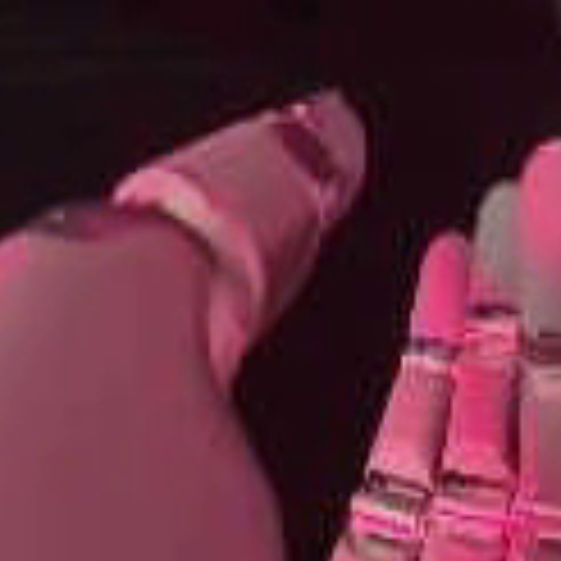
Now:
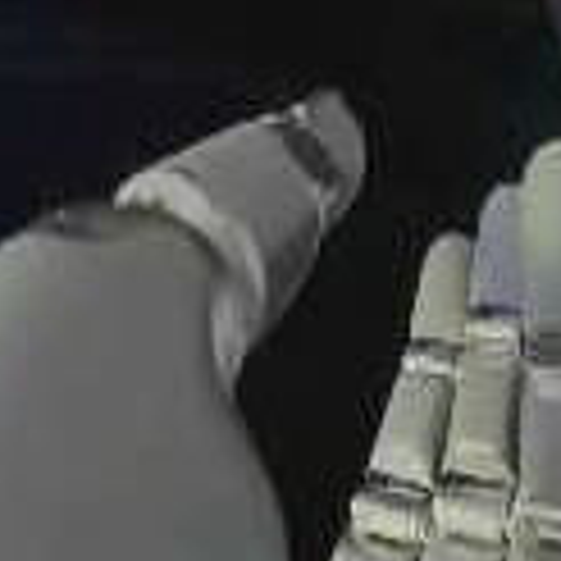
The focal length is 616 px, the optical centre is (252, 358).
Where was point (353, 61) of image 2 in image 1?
[352, 57]
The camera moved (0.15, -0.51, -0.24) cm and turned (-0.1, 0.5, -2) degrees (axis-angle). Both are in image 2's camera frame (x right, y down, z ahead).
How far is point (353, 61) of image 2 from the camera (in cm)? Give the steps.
Same point in image 1: (352, 57)
Lens distortion: too large to triangulate
Depth ~ 104.0 cm
